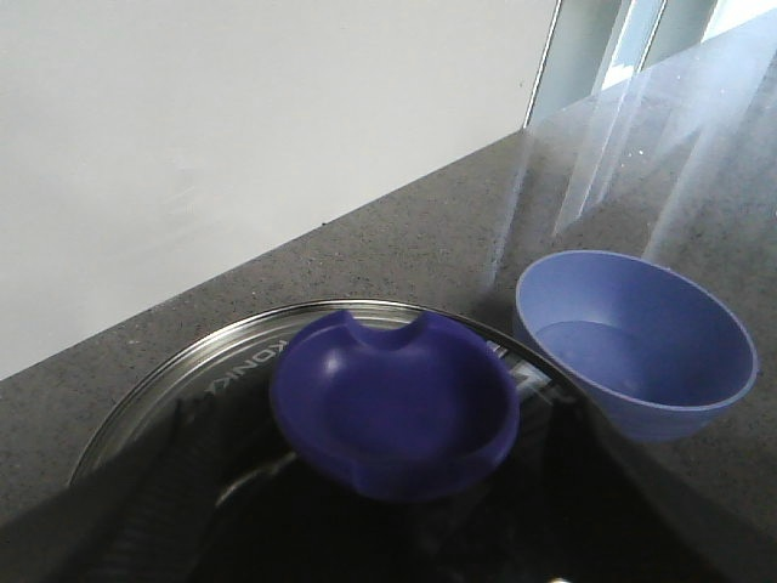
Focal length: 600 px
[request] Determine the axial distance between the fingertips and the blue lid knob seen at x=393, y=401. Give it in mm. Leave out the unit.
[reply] 36
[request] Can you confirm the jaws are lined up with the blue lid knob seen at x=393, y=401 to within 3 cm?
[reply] yes
